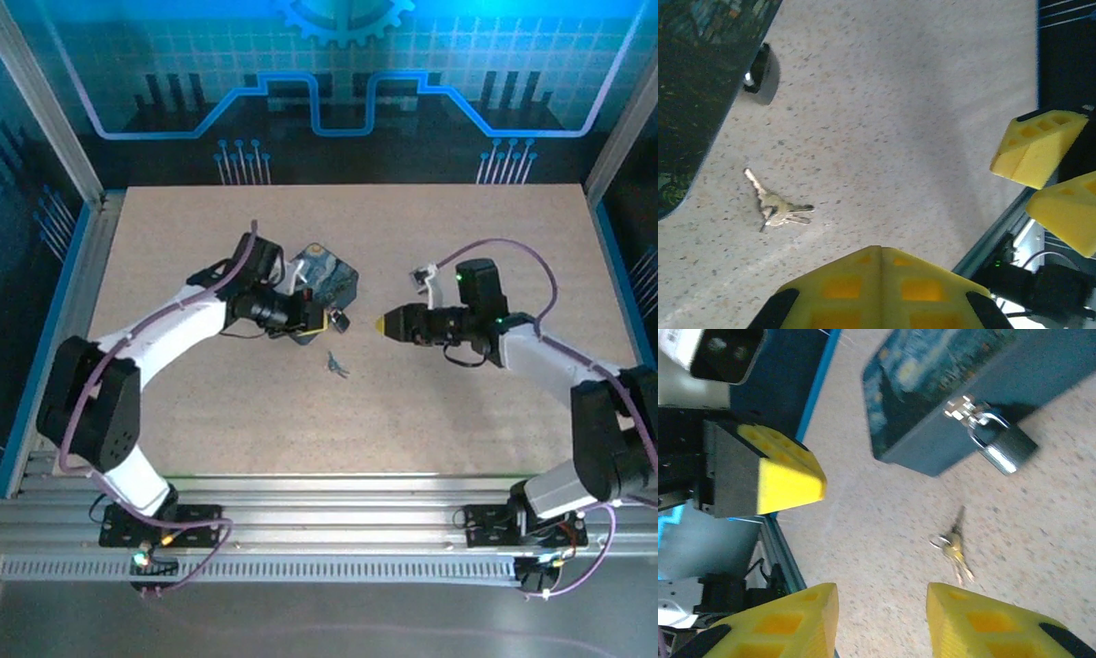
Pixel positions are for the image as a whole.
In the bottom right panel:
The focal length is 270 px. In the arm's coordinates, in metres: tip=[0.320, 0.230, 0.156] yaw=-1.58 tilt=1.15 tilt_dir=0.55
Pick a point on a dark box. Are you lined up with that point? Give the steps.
Dark box: pixel (933, 383)
Spot straight below the gripper: (1047, 603)
Offset right in the picture ≈ -0.011 m
Offset up in the picture ≈ 0.150 m
Picture right, in the arm's axes = (cos(yaw), sin(yaw)) = (cos(-1.58), sin(-1.58)) = (-0.009, -1.000)
Picture up, in the arm's axes = (-sin(yaw), cos(yaw)) = (1.000, -0.009)
Move = offset right × picture right + offset up × picture up = -0.011 × (-0.009, -1.000) + 0.150 × (1.000, -0.009) = (0.150, 0.010) m
Target = tip + move = (0.320, 0.230) + (0.150, 0.010) = (0.470, 0.240) m
Distance to move = √(0.150² + 0.010²) = 0.150 m
Lined up (within 0.02 m)? 0.150 ≥ 0.02, so no
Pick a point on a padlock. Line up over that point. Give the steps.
Padlock: pixel (997, 444)
Spot straight below the gripper: (1047, 603)
Offset right in the picture ≈ 0.004 m
Offset up in the picture ≈ 0.109 m
Picture right, in the arm's axes = (cos(yaw), sin(yaw)) = (cos(-1.58), sin(-1.58)) = (-0.009, -1.000)
Picture up, in the arm's axes = (-sin(yaw), cos(yaw)) = (1.000, -0.009)
Move = offset right × picture right + offset up × picture up = 0.004 × (-0.009, -1.000) + 0.109 × (1.000, -0.009) = (0.109, -0.005) m
Target = tip + move = (0.320, 0.230) + (0.109, -0.005) = (0.429, 0.225) m
Distance to move = √(0.109² + (-0.005)²) = 0.109 m
Lined up before moving (within 0.02 m)? 0.109 ≥ 0.02, so no
